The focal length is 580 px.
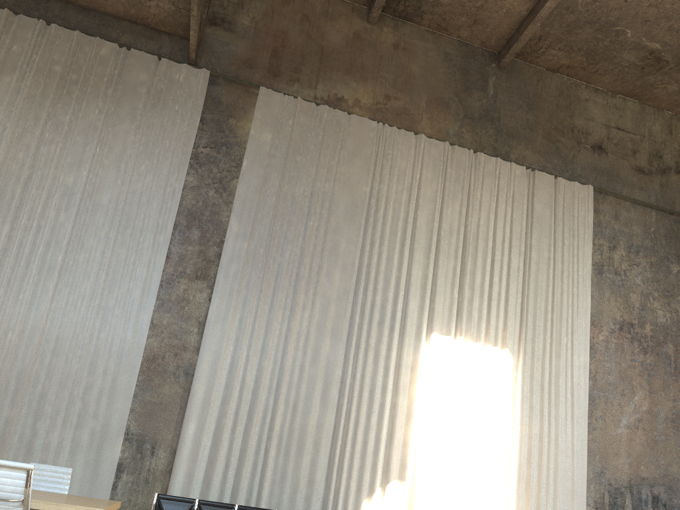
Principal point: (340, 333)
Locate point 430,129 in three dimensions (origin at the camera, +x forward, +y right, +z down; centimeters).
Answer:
(1259, 196, -440)

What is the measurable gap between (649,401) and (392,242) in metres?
6.51

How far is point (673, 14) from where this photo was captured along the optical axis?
11996mm

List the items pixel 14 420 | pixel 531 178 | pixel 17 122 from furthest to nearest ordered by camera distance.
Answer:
pixel 531 178, pixel 17 122, pixel 14 420

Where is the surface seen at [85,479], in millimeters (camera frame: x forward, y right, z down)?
(9102, -3972, 2275)

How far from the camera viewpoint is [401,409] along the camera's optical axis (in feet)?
35.1

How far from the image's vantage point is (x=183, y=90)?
11102 millimetres

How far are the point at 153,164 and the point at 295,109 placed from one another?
9.93 feet

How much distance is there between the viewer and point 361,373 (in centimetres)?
1072

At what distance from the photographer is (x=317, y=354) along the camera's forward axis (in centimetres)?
1054

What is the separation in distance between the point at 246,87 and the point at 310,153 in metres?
1.87

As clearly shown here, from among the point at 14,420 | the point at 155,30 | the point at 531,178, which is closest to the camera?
the point at 14,420

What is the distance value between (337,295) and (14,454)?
5922 mm

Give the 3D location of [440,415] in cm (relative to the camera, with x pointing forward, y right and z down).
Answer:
(1091, 188, 152)

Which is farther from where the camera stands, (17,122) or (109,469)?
(17,122)

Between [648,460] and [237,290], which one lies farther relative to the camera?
[648,460]

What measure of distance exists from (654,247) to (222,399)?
34.2 ft

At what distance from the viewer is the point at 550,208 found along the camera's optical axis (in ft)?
41.9

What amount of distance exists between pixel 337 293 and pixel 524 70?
7.49 meters

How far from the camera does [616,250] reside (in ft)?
43.2

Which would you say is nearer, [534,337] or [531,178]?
[534,337]

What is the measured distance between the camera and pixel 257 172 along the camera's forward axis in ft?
36.3

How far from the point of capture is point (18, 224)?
9.76 meters
